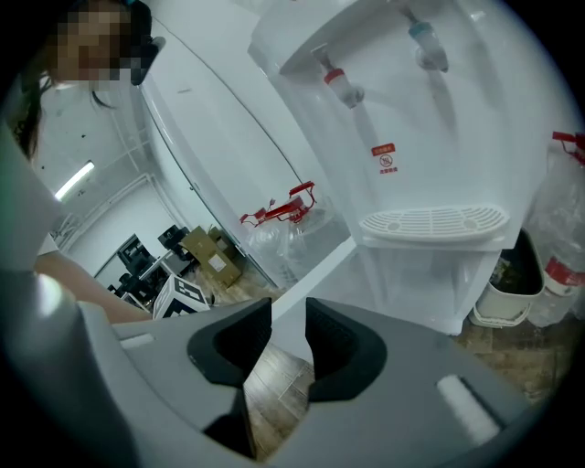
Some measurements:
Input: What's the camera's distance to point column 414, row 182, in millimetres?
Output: It's about 155 mm away.
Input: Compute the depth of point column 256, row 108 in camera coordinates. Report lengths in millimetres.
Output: 450 mm, roughly.
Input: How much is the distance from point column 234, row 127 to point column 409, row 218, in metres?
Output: Roughly 0.799 m.
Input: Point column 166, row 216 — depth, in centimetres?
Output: About 303.4 cm.
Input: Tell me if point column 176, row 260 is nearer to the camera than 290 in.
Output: Yes.
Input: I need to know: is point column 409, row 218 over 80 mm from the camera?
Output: Yes.
